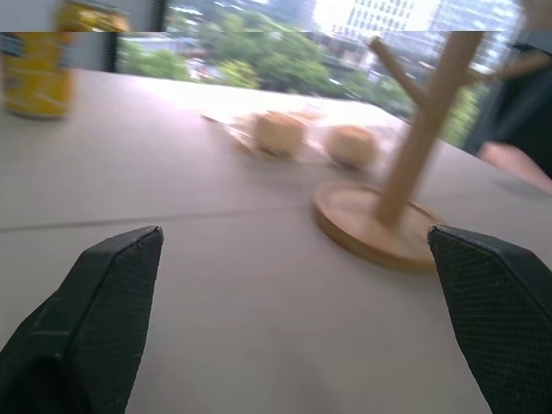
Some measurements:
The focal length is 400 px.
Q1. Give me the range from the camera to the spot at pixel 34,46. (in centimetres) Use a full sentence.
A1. The spot at pixel 34,46 appears at a camera distance of 34.6 cm.

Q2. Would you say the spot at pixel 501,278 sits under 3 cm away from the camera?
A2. no

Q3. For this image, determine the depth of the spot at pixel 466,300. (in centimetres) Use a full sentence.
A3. Seen from the camera, the spot at pixel 466,300 lies at a depth of 8.5 cm.

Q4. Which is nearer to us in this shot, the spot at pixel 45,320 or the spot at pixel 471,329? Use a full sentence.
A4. In the comparison between the spot at pixel 45,320 and the spot at pixel 471,329, the closer to the camera is the spot at pixel 45,320.

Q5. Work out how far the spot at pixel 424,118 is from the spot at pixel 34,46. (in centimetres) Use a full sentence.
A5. The Euclidean distance from the spot at pixel 424,118 to the spot at pixel 34,46 measures 34.2 cm.

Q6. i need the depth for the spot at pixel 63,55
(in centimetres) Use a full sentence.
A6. The distance between the lens and the spot at pixel 63,55 is 36.6 cm.

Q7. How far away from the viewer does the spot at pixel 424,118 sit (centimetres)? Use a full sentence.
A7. The estimated depth of the spot at pixel 424,118 from the camera is 31.2 cm.

